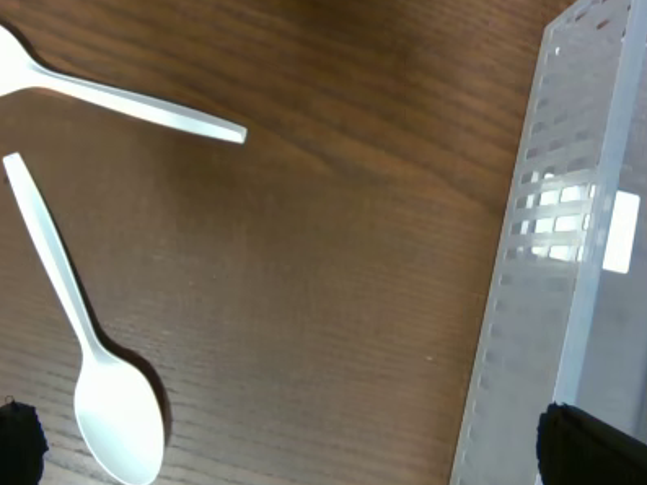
depth of pixel (88,108)
Answer in a sentence. That's 0.254 metres.
distance from camera to pixel (126,404)? Answer in a sentence. The depth is 0.253 metres.
quick check: pixel (243,376) or pixel (569,365) closer to cam? Tell me briefly. Pixel (569,365).
